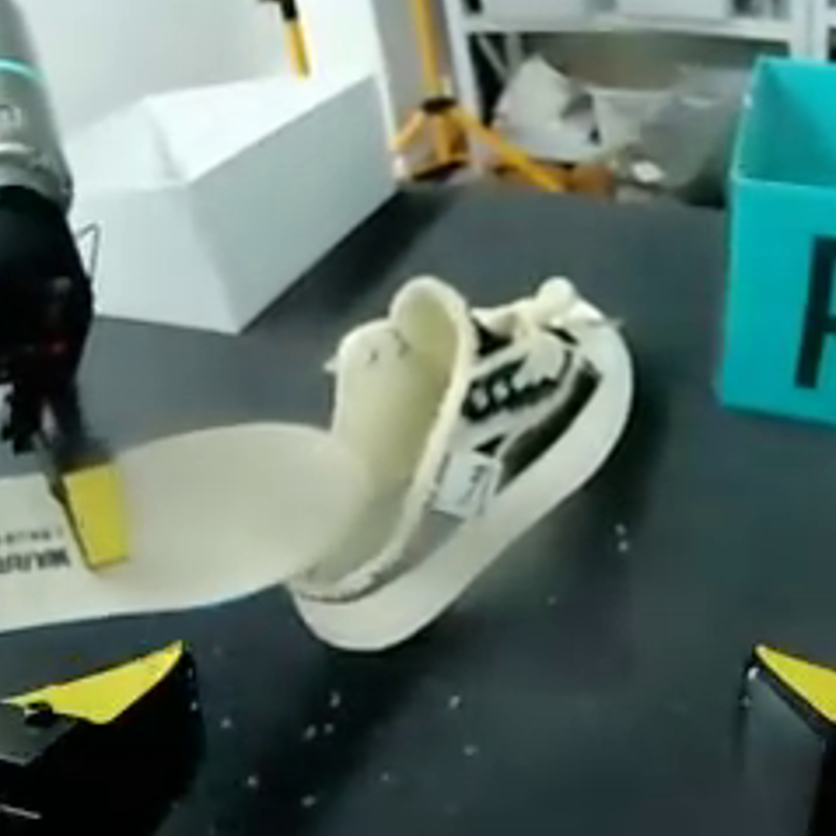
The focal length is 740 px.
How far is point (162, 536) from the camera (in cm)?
28.9
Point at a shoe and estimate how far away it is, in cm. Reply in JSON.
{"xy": [484, 418], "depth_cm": 35.8}
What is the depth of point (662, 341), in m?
0.517
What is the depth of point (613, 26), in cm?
214.2
